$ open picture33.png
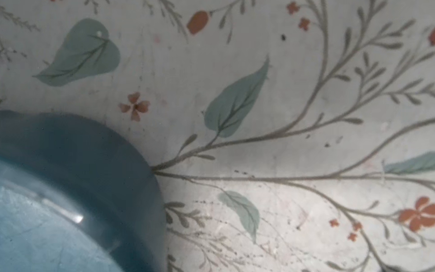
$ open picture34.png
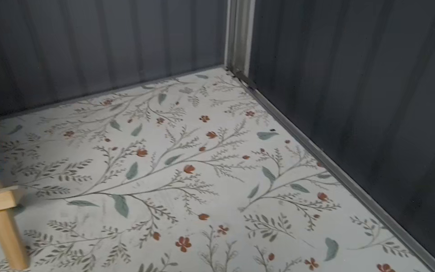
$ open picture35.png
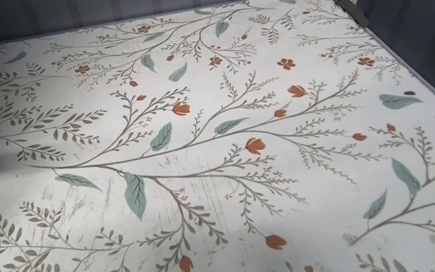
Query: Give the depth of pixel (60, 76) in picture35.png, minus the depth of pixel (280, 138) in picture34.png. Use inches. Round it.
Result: -7 in
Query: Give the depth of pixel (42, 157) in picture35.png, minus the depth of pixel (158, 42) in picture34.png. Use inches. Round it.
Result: -12 in
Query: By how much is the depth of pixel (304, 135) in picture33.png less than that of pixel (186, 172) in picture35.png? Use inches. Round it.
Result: 4 in
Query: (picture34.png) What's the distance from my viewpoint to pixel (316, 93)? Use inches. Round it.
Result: about 18 in
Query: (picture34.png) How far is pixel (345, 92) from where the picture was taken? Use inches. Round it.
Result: about 16 in
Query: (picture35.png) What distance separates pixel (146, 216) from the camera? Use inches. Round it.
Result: about 8 in
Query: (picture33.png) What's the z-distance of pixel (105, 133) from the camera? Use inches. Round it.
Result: about 4 in
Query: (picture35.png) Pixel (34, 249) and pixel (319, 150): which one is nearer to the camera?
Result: pixel (34, 249)
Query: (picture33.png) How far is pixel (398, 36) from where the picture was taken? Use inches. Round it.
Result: about 5 in
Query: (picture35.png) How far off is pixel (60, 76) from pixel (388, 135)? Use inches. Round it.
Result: about 12 in
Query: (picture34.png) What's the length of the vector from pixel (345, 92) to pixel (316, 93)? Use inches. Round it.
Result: about 2 in
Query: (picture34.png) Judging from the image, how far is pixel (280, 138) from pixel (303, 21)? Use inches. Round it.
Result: about 6 in
